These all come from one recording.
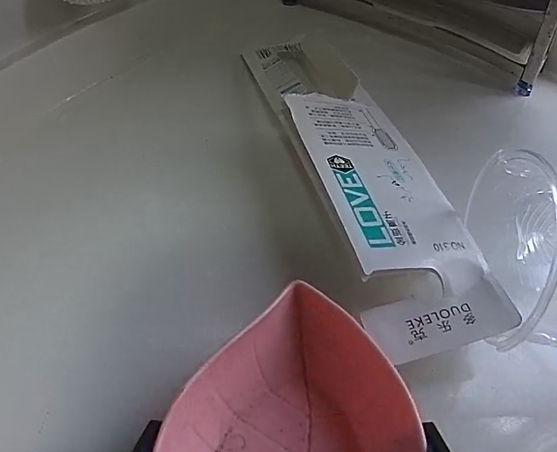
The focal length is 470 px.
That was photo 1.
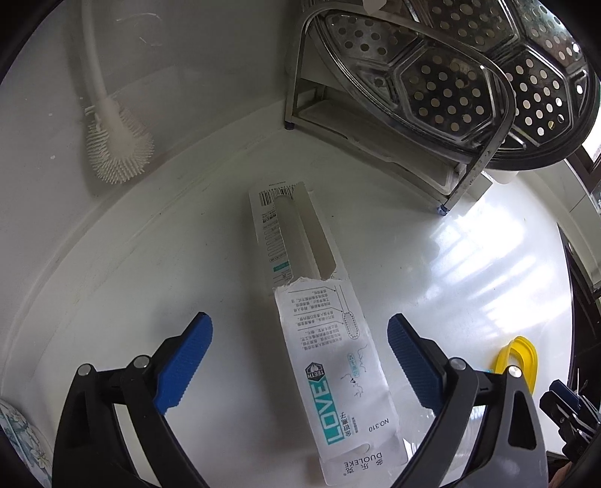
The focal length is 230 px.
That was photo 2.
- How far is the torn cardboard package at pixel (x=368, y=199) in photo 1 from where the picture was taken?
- Somewhere near 169 millimeters.
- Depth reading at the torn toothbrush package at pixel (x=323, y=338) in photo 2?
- Its depth is about 122 millimeters.
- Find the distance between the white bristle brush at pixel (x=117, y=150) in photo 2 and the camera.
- Approximately 102 millimeters.
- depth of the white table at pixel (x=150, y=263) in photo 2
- Roughly 153 millimeters from the viewpoint.
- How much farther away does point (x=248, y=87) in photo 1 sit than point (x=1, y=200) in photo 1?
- by 71 millimeters
